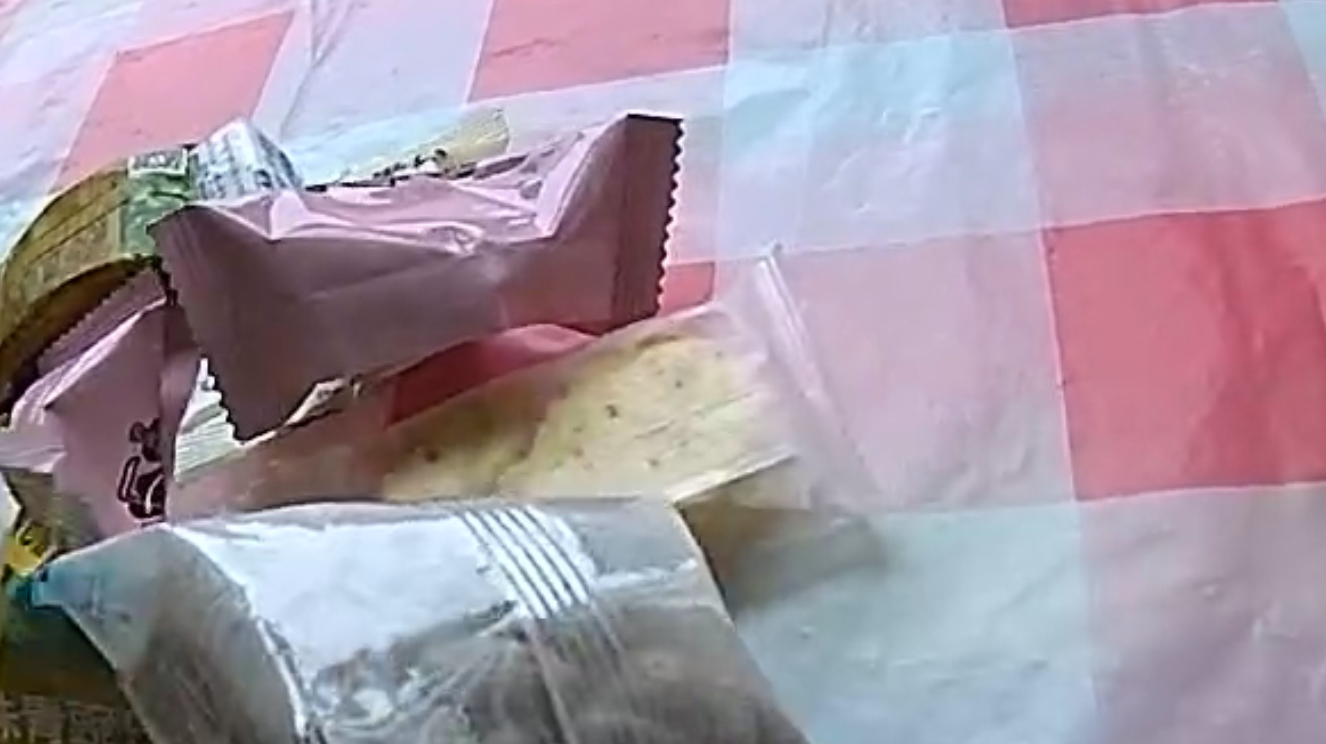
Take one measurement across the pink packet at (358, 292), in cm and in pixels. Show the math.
True span ≈ 7.9 cm
Edges: (189, 327), (668, 230)
Span in pixels = √((668 - 189)² + (327 - 230)²) = 489 px
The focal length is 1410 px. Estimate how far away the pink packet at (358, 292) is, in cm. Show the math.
Depth = focal length × true span / span in pixels = 1410 × 7.9 / 489 = 22.8 cm
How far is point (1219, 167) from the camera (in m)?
0.214
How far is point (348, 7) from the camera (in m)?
0.330
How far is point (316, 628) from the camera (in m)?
0.124
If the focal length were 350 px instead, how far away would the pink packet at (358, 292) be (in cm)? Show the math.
Depth = focal length × true span / span in pixels = 350 × 7.9 / 489 = 5.7 cm
